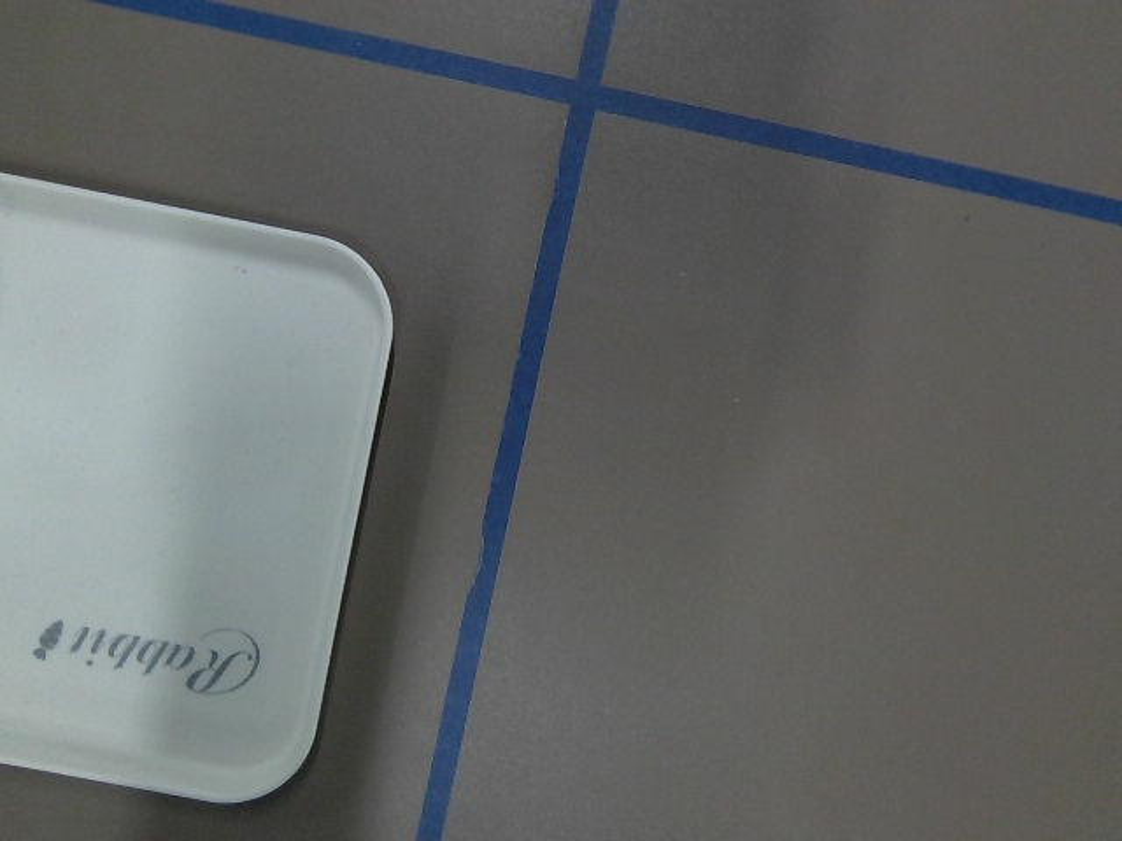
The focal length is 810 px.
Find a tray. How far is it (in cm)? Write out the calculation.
Location: (158, 456)
Endpoints: (99, 780), (205, 215)
Apparent size = √((205 - 99)² + (780 - 215)²) = 575 px
Physical size ≈ 22.7 cm
Distance from the camera = focal length · physical size / apparent size = 810 · 22.7 / 575 = 32.0 cm
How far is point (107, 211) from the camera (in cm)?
31.5
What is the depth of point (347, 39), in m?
0.32
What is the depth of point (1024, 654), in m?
0.34
